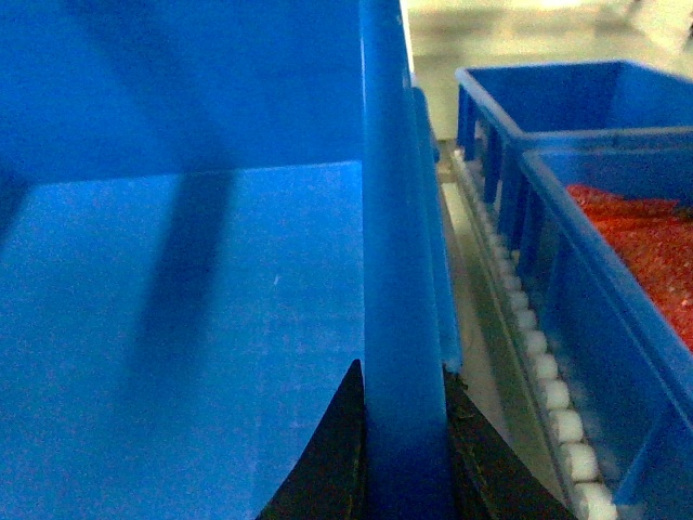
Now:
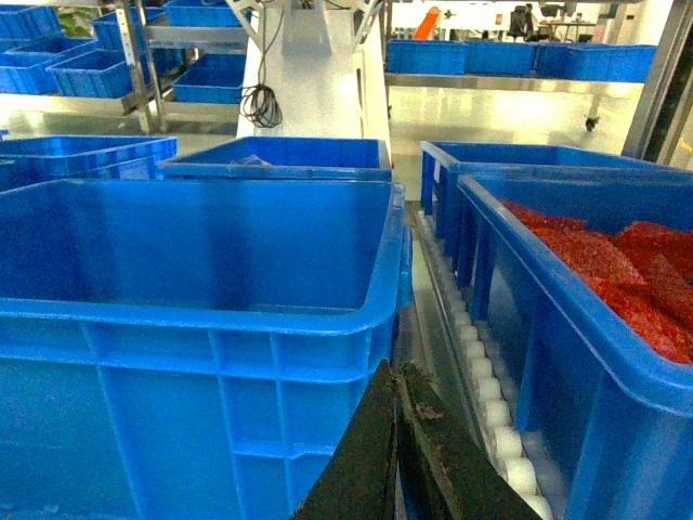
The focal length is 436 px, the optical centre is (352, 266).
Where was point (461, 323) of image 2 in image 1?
[525, 325]
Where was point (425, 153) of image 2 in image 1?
[462, 89]
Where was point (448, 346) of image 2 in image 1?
[511, 350]
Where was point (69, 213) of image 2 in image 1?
hidden
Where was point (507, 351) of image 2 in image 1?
[593, 392]
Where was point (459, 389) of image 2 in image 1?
[531, 412]
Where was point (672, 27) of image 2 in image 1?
out of view
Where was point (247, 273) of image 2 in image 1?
hidden
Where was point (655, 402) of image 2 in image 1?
out of view
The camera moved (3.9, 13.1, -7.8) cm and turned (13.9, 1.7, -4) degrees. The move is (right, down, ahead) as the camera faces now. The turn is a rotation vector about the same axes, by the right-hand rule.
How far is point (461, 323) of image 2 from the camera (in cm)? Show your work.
Match in image 1: (525, 325)
Lens distortion: small
With the camera's turn undone = (525, 325) rotated by (-13.9, -1.7, 4) degrees = (513, 450)
Parallax in y = 450 − 323 = 127 px
Pixels from centre = 450 − 266 = 184 px
Depth = (focal length × move down − pixels from centre × move ahead) / parallax = (436 × 13.1 − 184 × (-7.8)) / 127 = (5711.6 − (-1435.2)) / 127 = 7146.8 / 127 = 56.3 cm
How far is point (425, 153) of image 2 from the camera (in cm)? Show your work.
Match in image 1: (462, 89)
Lens distortion: small
With the camera's turn undone = (462, 89) rotated by (-13.9, -1.7, 4) degrees = (450, 211)
Parallax in y = 211 − 153 = 58 px
Pixels from centre = 211 − 266 = -55 px
Depth = (focal length × move down − pixels from centre × move ahead) / parallax = (436 × 13.1 − (-55) × (-7.8)) / 58 = (5711.6 − 429) / 58 = 5282.6 / 58 = 91.1 cm
